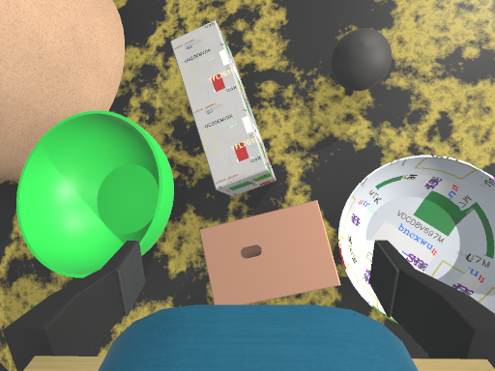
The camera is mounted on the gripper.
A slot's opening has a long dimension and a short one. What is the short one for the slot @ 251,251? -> 0.007 m
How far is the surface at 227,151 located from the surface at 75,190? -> 0.152 m
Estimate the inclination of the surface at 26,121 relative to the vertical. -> 2°
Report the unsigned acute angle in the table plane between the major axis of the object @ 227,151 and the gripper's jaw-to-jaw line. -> 72°
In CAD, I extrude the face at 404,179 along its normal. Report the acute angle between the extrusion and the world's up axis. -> 52°
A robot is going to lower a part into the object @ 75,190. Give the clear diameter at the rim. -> 0.117 m
